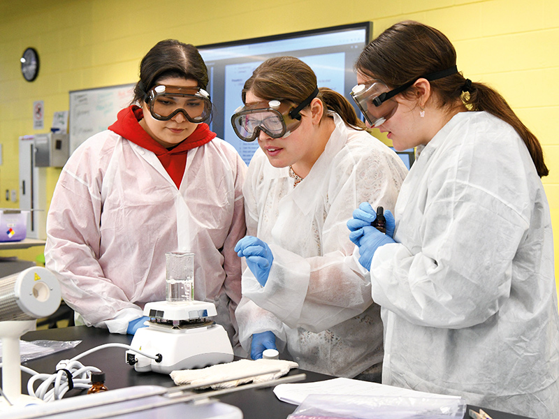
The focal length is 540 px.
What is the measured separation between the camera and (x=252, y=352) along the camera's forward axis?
1655mm

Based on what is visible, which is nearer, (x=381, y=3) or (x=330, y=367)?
(x=330, y=367)

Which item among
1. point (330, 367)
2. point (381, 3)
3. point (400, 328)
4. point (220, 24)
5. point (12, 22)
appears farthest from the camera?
point (12, 22)

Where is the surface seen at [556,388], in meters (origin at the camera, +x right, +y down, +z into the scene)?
(0.62, 0.40, 1.22)

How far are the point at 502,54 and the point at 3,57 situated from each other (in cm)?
543

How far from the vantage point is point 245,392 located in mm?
1150

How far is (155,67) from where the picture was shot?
71.6 inches

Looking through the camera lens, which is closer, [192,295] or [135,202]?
[192,295]

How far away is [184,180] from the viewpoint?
194cm

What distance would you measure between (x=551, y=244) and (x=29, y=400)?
3.67 ft

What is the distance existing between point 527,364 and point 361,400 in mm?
394

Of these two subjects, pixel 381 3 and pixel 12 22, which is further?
pixel 12 22

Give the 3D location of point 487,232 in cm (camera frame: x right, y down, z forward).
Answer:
(42, 5, 108)

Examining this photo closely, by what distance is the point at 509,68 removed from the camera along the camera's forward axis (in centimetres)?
275

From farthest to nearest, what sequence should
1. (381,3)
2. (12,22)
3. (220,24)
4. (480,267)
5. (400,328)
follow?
(12,22), (220,24), (381,3), (400,328), (480,267)

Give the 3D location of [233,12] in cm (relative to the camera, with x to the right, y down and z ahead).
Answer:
(-34, -145, 395)

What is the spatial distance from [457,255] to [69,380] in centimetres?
84

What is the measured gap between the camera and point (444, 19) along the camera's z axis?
2.95 metres

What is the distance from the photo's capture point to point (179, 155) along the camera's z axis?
6.52 ft

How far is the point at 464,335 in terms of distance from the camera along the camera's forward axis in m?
1.18

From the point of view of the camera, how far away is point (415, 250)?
1257 millimetres

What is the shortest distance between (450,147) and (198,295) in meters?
1.08

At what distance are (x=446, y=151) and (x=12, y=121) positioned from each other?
19.4 ft
